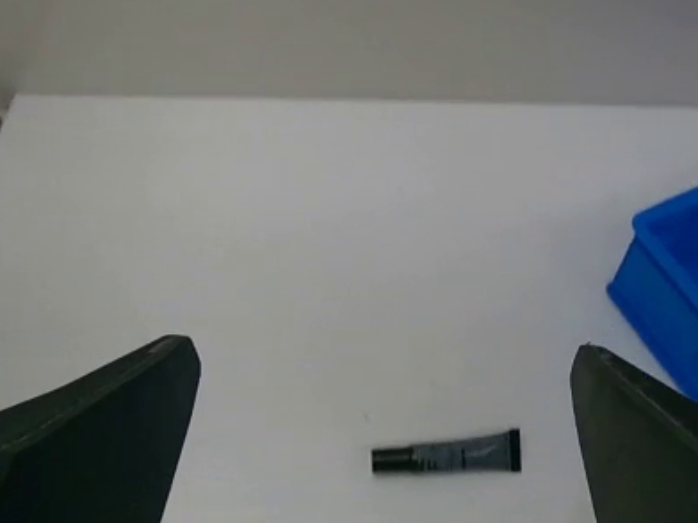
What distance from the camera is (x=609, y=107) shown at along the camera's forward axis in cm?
62.7

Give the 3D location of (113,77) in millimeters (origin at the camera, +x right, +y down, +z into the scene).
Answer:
(-207, -162, 639)

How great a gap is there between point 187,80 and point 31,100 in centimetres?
14.1

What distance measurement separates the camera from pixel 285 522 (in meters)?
0.427

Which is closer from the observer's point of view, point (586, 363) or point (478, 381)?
point (586, 363)

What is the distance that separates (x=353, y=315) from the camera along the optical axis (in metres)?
0.511

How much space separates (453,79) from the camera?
620 mm

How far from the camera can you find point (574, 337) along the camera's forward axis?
0.495m

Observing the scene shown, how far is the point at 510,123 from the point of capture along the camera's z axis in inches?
24.34

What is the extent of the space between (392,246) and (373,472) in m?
0.181

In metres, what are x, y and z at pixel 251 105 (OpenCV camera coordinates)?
(-0.085, -0.139, 0.637)

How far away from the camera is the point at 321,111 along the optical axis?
0.631m

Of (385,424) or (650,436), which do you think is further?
(385,424)

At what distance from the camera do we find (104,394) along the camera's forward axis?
112 millimetres

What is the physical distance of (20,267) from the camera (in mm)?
542

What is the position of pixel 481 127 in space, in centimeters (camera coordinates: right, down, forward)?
(11.8, -11.9, 61.6)

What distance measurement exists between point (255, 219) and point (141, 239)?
0.289 ft

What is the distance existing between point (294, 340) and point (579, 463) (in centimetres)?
21.1

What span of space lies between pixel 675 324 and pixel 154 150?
43.5 centimetres

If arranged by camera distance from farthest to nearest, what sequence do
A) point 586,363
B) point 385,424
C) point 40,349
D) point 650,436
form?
point 40,349 > point 385,424 > point 586,363 > point 650,436

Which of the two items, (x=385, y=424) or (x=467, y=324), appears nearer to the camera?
(x=385, y=424)

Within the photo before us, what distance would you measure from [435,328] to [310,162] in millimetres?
187

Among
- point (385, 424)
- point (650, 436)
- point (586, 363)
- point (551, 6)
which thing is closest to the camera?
point (650, 436)
